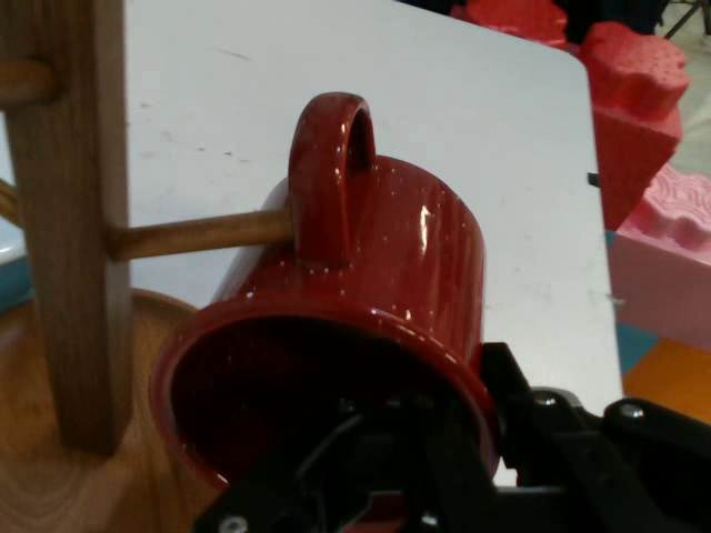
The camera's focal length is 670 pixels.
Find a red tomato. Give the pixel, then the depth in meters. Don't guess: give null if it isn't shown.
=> null
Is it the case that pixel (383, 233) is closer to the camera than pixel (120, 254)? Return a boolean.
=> true
